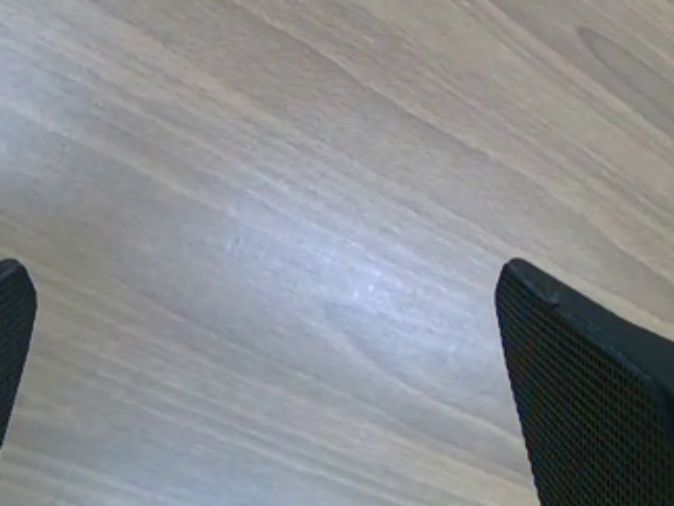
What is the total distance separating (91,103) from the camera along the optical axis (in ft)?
0.839

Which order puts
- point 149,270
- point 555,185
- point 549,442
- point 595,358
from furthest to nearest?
point 555,185 > point 149,270 > point 549,442 > point 595,358

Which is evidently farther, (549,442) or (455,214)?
(455,214)

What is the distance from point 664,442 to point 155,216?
0.676ft

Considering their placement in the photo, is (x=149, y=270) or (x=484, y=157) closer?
(x=149, y=270)

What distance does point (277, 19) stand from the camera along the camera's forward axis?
280mm

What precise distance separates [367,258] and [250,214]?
48 millimetres

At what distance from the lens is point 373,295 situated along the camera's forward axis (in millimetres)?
304

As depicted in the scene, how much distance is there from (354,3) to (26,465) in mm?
191

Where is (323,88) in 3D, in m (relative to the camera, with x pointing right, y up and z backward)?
(-0.005, 0.059, -0.289)

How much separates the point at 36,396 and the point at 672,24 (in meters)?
0.298

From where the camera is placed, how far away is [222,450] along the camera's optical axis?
28.5 centimetres

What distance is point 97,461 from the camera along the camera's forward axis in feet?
0.875

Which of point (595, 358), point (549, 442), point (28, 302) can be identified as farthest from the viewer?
point (28, 302)

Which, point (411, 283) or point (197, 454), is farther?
point (411, 283)

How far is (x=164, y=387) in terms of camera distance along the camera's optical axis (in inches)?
10.80

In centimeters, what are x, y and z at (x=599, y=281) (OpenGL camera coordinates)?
(10.9, -1.1, -34.9)

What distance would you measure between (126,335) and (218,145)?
7.0 centimetres

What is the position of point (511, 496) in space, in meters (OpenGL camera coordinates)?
(0.069, -0.096, -0.338)

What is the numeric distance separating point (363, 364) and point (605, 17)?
177mm

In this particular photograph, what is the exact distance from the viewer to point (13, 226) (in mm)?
249

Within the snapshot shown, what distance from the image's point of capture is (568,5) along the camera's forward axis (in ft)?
1.089

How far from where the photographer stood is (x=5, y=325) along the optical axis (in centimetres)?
13.7
